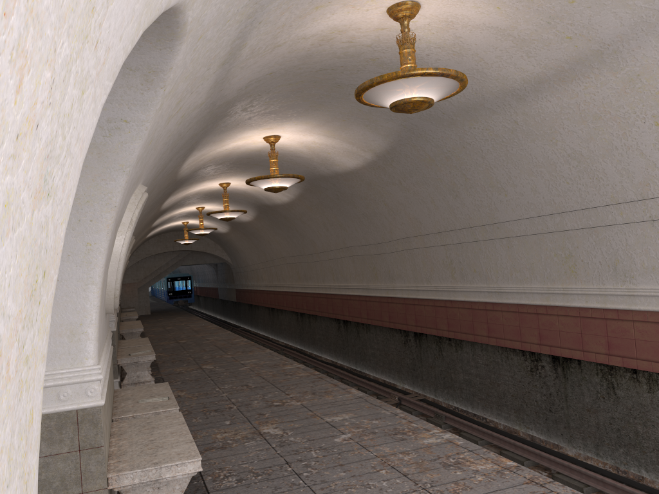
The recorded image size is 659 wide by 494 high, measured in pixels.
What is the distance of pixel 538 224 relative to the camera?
762 centimetres

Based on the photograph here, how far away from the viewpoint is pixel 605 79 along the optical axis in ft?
17.9

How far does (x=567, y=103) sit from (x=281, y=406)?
4899 millimetres

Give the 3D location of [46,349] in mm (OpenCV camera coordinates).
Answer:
(-551, 200, 1111)

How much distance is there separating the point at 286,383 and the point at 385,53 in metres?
5.07

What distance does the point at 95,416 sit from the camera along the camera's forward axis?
3.64 meters

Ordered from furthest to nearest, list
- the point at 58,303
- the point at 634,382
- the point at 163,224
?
the point at 163,224 → the point at 634,382 → the point at 58,303

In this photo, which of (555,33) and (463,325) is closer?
(555,33)

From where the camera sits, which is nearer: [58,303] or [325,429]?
[58,303]

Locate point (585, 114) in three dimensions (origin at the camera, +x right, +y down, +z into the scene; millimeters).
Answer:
(2681, -1390, 5967)

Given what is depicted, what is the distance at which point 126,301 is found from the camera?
2834 cm

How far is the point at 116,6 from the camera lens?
108cm

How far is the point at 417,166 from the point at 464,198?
945mm

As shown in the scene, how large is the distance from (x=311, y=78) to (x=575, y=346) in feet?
15.6

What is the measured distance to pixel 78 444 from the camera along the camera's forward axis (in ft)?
11.8

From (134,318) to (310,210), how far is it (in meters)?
9.77

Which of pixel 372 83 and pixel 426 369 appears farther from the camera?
pixel 426 369

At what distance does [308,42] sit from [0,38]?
531 cm

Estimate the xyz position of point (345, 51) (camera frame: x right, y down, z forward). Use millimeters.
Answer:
(167, -2075, 6063)

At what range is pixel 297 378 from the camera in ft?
29.8

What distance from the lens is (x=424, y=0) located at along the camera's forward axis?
503 cm

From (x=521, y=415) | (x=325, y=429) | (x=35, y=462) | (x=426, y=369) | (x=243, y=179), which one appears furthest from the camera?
(x=243, y=179)

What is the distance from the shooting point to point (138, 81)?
2.95m
